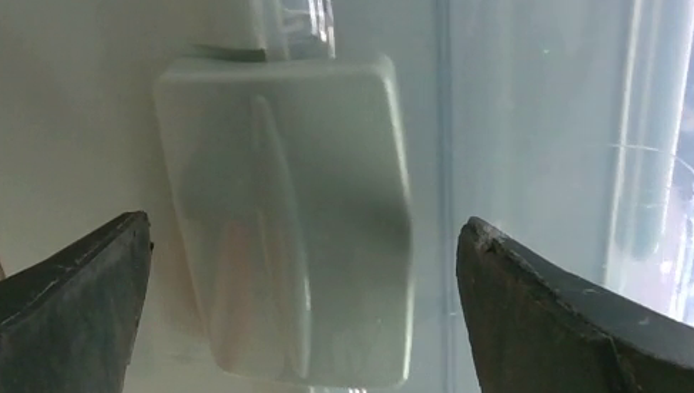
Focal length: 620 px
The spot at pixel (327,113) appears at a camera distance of 5.1 in.
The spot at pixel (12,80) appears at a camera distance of 6.3 in.
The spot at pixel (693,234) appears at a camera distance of 6.7 in.
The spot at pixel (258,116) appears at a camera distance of 5.1 in.
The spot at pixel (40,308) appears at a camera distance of 3.4 in.
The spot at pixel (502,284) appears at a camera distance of 4.7 in.
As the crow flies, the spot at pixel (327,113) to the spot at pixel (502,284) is 1.9 in.
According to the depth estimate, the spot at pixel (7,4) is 5.9 in from the camera.
